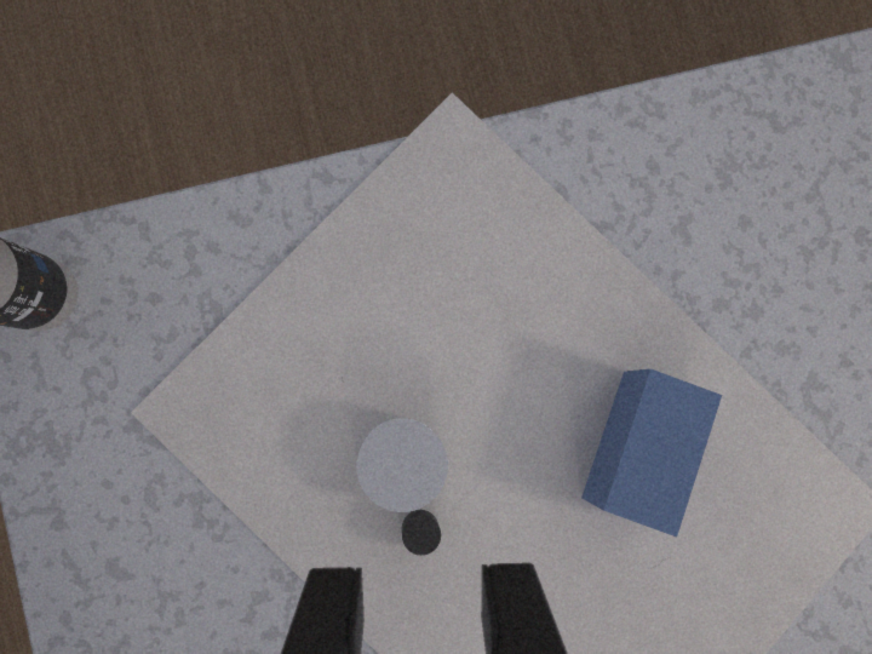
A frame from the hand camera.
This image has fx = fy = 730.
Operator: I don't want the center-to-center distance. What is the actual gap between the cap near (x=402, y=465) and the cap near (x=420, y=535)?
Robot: 4 millimetres
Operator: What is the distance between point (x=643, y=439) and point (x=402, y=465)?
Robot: 132 millimetres
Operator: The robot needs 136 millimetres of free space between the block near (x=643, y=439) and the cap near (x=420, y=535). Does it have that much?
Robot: Nope
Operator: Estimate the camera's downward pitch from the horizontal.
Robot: 84 degrees
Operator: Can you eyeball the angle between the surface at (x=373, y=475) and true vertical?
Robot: 90 degrees
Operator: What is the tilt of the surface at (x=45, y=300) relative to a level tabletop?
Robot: 90 degrees
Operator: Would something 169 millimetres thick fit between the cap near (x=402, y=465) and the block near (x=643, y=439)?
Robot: Nope
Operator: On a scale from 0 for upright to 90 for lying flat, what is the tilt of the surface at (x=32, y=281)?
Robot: 0 degrees
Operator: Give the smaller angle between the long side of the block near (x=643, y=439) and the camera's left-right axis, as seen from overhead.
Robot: 70 degrees
